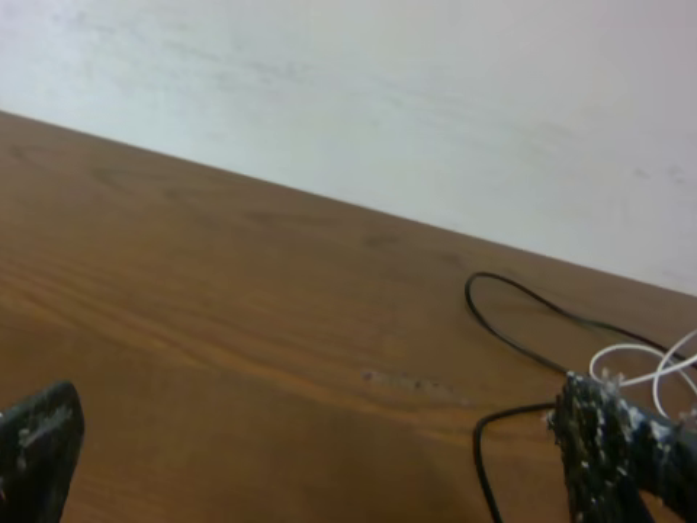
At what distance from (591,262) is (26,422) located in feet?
2.154

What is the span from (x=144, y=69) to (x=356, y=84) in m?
0.268

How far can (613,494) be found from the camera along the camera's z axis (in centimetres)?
8.5

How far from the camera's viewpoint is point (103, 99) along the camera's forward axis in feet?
1.947

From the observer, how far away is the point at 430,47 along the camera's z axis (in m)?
0.527

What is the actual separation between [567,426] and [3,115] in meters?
0.767

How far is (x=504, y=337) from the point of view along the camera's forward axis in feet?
1.454

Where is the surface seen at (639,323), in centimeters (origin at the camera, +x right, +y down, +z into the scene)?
(30.9, 6.6, 52.7)

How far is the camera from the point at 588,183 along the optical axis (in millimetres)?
577

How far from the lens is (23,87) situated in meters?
0.599

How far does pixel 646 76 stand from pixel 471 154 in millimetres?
190

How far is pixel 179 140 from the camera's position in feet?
1.996

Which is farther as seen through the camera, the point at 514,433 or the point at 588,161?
the point at 588,161

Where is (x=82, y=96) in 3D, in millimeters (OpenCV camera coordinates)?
(-354, -219, 595)

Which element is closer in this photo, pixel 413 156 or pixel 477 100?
pixel 477 100

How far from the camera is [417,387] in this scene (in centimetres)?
36.1

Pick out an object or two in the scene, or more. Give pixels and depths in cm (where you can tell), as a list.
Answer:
- black cable (497, 334)
- white wall (431, 100): 55.3 cm

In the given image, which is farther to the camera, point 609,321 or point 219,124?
point 219,124
